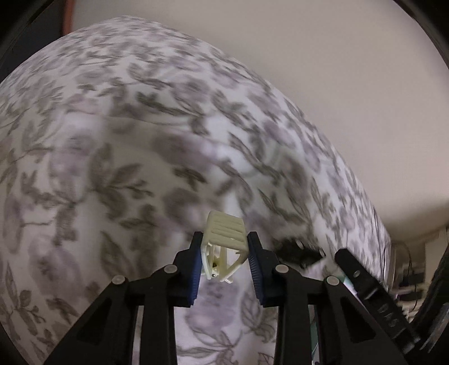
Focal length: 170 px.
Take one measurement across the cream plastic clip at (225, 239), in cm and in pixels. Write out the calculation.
Physical size ≈ 5.2 cm
Edge pixels: (218, 279), (231, 215)
Size in pixels = √((231 − 218)² + (279 − 215)²) = 65 px
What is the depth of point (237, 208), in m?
0.185
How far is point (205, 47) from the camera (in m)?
0.293
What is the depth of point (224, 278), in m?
0.122
